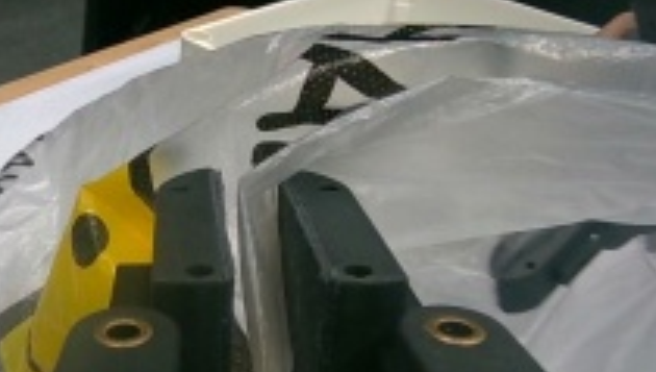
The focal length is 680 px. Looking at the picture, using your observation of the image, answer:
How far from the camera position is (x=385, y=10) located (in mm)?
613

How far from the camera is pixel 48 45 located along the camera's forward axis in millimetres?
2034

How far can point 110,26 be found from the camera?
1725 mm

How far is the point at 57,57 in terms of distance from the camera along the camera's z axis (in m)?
1.936

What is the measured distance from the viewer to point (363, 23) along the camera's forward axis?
59.0cm

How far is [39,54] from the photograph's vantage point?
6.432 feet

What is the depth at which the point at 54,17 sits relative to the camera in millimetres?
2225
